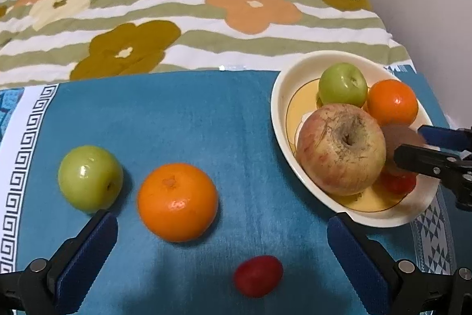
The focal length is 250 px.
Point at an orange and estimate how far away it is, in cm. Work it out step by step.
Location: (176, 197)
Endpoints: (144, 181), (211, 222)
Size in the image = sqrt((211 - 144)^2 + (222 - 181)^2) = 79 px
Real size ≈ 5.4 cm
Distance = focal length * real size / size in the image = 250 * 5.4 / 79 = 17.1 cm
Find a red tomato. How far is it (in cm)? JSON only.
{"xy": [257, 276], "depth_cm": 14.8}
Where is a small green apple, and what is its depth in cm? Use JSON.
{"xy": [89, 175], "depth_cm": 15.8}
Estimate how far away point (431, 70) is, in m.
0.637
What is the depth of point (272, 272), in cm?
15.0
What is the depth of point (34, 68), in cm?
54.2
